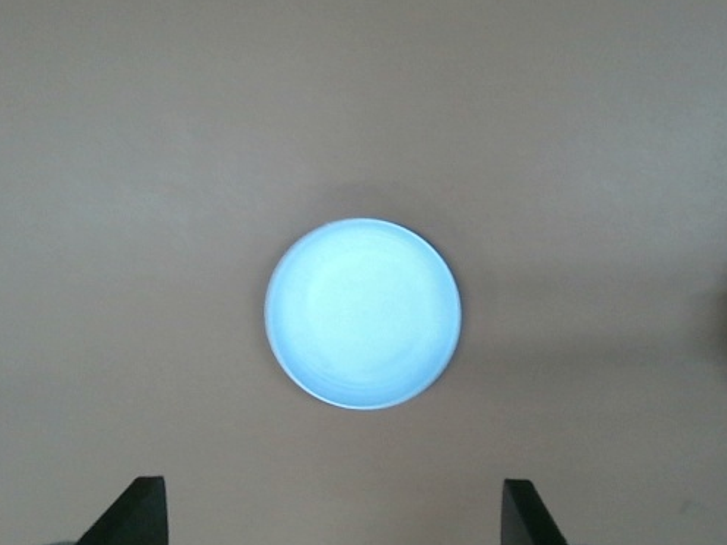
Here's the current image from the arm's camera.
> What's the horizontal offset of the blue plate at (362, 314) from the tool tip in this view?
0.1 in to the right to line up with the blue plate at (362, 314).
> Where does the blue plate at (362, 314) lie vertically with respect to the gripper's line of approach, according to the wrist camera?
Just 0.2 in up.
> how far forward must the claw go to be level with the blue plate at (362, 314)
About 17.5 in.
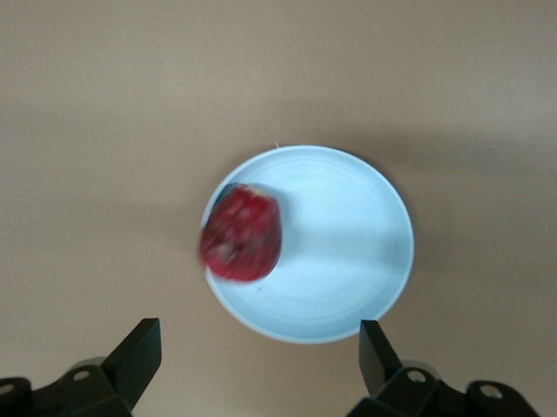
> What's the horizontal offset of the blue plate at (341, 273) from the tool tip in this view?
2.8 in to the right to line up with the blue plate at (341, 273).
> how far forward must the claw go to be level with the blue plate at (341, 273)
About 6.8 in.
